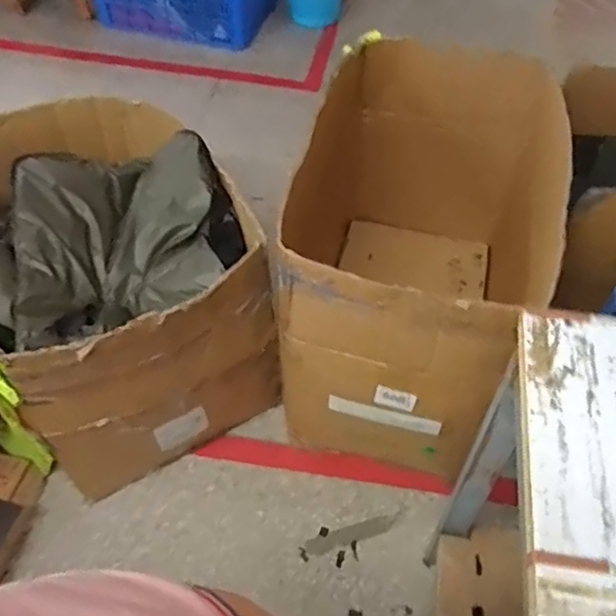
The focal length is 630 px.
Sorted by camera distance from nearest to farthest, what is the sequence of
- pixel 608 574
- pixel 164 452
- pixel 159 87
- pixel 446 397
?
1. pixel 608 574
2. pixel 446 397
3. pixel 164 452
4. pixel 159 87

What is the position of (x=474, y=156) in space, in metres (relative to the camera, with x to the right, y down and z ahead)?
(0.385, -0.348, 1.420)

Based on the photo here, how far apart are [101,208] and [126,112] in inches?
9.64

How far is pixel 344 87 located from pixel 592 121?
1.791ft

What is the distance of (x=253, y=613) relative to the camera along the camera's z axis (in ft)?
1.173

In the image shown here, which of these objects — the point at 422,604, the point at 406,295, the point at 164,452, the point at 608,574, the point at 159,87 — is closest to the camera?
the point at 608,574

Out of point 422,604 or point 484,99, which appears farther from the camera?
point 484,99

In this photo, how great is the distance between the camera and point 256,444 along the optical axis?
4.510 feet

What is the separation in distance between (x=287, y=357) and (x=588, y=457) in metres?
0.626

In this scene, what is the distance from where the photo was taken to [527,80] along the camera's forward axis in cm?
127.7

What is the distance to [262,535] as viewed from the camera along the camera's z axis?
1252 mm

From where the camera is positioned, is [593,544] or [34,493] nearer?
[593,544]

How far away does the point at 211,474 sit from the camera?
4.343ft

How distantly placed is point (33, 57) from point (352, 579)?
1.955m

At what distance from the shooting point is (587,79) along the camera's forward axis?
49.41 inches

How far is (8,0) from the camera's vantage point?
92.94 inches

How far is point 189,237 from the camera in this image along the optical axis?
1.094 metres

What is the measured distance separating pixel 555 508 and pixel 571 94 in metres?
1.030

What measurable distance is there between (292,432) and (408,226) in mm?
610

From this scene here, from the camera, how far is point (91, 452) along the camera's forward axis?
49.17 inches

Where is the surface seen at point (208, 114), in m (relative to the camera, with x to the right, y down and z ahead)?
(-0.337, -0.661, 2.162)

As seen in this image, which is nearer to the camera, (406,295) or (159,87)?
(406,295)

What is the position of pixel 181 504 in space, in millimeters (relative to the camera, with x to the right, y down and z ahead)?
(-252, 395, 1277)
